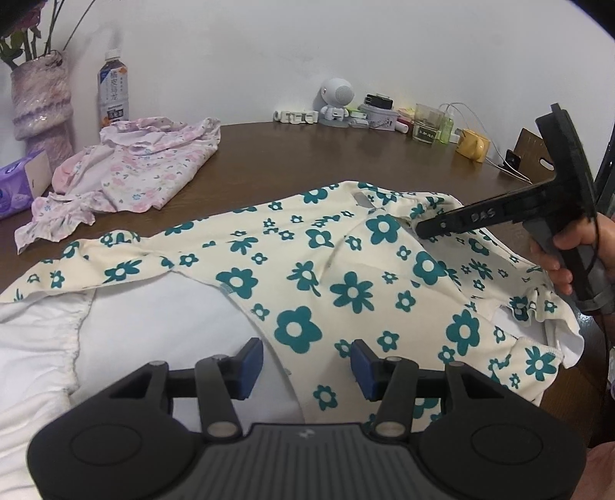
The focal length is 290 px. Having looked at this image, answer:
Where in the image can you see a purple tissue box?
(19,184)

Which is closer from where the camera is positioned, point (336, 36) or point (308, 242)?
point (308, 242)

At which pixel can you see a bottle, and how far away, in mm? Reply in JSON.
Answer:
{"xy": [113, 92], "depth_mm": 348}

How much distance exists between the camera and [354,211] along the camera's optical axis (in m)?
0.289

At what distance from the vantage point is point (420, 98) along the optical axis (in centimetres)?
74.9

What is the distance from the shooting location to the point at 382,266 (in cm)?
23.1

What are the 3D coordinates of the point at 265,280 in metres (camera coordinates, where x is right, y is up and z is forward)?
(-0.030, -0.001, 0.208)

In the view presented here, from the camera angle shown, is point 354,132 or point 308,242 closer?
point 308,242

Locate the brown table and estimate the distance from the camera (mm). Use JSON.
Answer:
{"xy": [291, 162], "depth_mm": 410}

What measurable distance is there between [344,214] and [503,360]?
0.202 m

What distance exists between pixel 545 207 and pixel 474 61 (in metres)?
1.032

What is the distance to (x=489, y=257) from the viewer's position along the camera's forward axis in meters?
0.277

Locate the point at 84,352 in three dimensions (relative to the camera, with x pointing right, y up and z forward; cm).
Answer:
(-14.4, -4.7, 13.8)

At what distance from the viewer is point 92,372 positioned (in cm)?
13.1

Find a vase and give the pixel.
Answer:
(42,103)

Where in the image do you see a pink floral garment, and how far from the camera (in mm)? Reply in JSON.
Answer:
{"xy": [142, 173], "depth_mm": 294}

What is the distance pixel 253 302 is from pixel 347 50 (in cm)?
73.5

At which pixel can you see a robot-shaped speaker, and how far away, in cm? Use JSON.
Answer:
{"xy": [336, 102], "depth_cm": 62.0}

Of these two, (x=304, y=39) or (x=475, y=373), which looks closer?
(x=475, y=373)

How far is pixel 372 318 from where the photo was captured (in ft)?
0.634

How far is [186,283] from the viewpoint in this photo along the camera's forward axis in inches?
7.70

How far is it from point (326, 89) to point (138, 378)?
72.9cm

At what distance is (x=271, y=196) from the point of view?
31.6 cm
